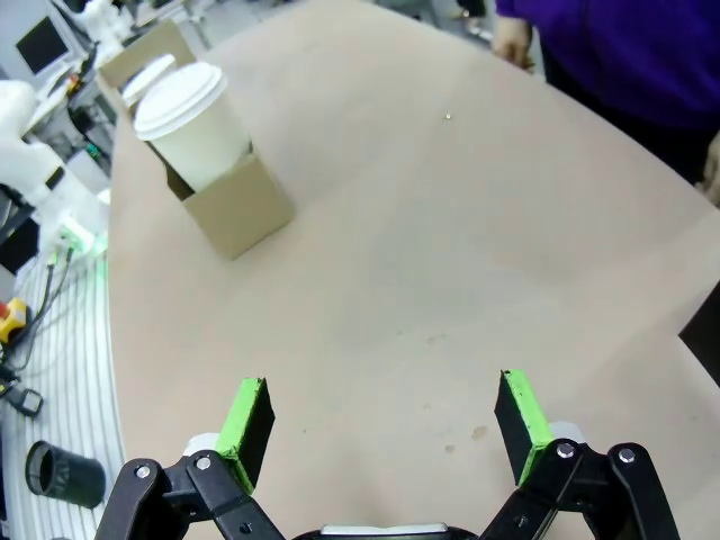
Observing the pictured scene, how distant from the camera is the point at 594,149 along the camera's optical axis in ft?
1.179

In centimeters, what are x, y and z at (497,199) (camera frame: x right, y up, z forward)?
(12.6, 7.2, 35.7)

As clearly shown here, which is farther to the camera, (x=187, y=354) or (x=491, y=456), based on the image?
(x=187, y=354)

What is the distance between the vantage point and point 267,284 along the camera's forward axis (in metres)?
0.377

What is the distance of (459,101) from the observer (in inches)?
17.84

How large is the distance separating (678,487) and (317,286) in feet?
1.090

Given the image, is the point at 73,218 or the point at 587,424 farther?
the point at 73,218

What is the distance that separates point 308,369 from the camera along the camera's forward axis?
317 mm

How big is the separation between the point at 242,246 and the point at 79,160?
7.224 ft

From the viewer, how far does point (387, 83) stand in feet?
1.688

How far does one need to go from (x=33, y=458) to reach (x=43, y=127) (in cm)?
214.6

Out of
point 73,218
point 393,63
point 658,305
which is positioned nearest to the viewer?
point 658,305

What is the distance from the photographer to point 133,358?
37.6cm

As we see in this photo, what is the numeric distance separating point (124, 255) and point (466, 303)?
425 mm

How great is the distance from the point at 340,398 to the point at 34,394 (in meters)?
0.645

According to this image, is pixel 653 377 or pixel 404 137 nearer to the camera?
pixel 653 377

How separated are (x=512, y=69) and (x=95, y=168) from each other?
233.6 centimetres

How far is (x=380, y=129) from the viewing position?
1.505 ft

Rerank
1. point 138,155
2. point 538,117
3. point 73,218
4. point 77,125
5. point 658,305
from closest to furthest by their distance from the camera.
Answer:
point 658,305
point 538,117
point 138,155
point 73,218
point 77,125

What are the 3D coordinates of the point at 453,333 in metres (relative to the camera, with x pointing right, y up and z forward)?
(0.071, -0.041, 0.301)

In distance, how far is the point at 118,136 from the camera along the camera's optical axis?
28.20 inches

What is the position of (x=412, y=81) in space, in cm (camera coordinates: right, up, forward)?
(7.0, 26.3, 50.3)

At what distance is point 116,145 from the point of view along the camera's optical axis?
2.279 feet
